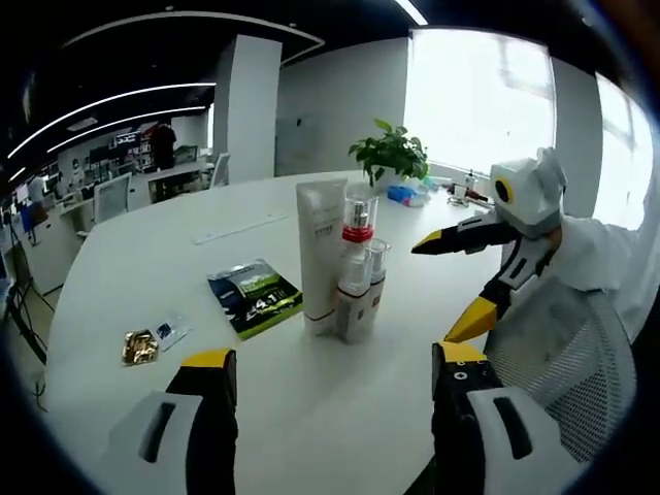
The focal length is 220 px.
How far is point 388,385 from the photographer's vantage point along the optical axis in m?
0.20

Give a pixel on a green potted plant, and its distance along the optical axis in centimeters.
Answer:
[390, 154], 91.5 centimeters

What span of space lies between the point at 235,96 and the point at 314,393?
10.482 ft

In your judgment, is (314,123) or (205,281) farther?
(314,123)

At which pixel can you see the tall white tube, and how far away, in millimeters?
(321, 248), 208 millimeters

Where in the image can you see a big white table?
(124, 268)

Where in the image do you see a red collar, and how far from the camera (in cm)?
(358,234), 24.0 cm

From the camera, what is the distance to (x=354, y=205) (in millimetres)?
233

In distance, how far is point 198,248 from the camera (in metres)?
0.44

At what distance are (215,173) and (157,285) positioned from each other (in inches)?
64.63

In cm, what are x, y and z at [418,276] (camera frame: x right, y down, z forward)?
(16.2, 5.7, 39.8)

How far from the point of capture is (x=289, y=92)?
3.14m

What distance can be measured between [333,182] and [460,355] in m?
0.17

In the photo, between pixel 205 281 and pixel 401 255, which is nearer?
pixel 205 281

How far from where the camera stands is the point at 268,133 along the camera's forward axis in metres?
2.76

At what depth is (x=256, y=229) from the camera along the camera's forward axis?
1.781 ft

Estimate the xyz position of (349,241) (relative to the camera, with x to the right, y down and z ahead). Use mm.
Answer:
(17, -6, 241)

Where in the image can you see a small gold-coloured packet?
(139, 347)

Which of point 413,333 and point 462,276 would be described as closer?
point 413,333

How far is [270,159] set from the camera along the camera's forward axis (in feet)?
9.77

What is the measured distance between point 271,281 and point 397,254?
0.28 metres

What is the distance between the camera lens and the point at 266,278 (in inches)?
14.06
